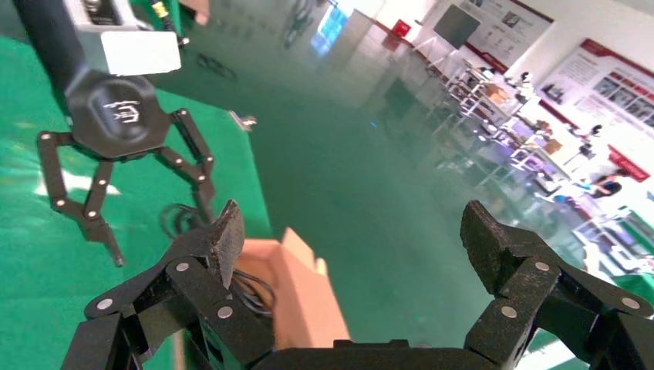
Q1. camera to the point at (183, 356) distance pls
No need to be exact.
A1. about 0.43 m

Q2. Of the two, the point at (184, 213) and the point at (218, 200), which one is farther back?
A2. the point at (218, 200)

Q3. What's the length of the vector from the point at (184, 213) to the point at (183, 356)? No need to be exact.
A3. about 0.24 m

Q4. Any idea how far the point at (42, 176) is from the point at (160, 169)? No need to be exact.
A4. about 0.17 m

